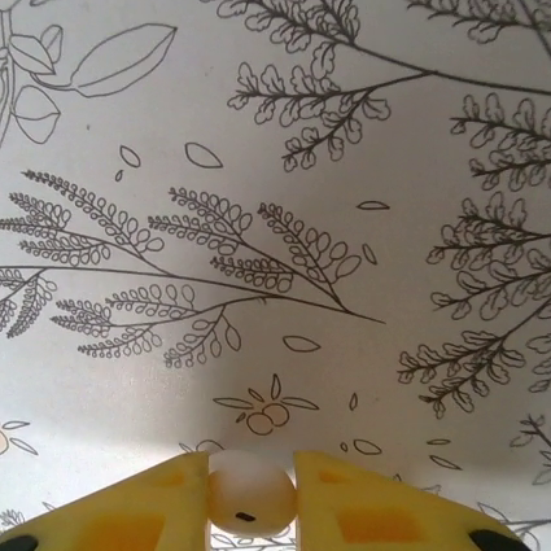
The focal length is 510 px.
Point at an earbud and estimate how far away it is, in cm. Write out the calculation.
Pixel: (249, 492)
Edges: (252, 453), (252, 536)
Apparent size = 536 − 453 = 83 px
Actual size ≈ 1.4 cm
Distance = focal length × actual size ÷ apparent size = 510 × 1.4 ÷ 83 = 8.6 cm
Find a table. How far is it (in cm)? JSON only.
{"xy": [215, 167], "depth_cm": 8.6}
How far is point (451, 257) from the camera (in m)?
0.081
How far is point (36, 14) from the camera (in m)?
0.085
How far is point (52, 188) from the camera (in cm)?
9.3
